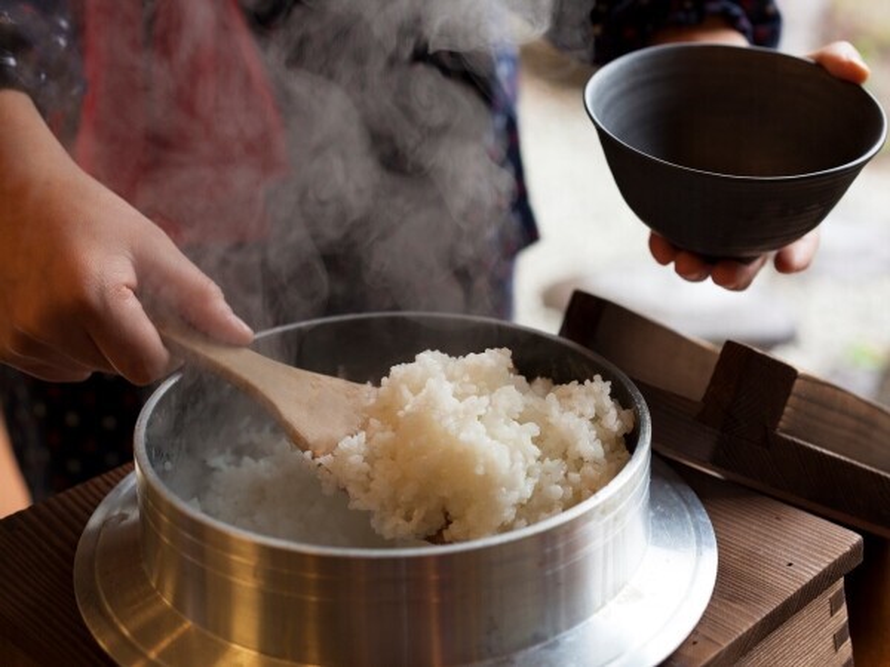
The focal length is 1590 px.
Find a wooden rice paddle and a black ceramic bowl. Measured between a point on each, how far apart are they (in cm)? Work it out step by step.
Wooden rice paddle: at (281, 389), depth: about 65.6 cm
Black ceramic bowl: at (730, 143), depth: about 73.8 cm
Difference in the image plane: about 23.0 cm
Depth difference = 73.8 - 65.6 = 8.2 cm
Distance = sqrt(difference in the image plane^2 + depth difference^2) = sqrt(23.0^2 + 8.2^2) = 24.4 cm
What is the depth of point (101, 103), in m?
0.770
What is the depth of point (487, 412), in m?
0.633
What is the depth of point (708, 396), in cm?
69.7
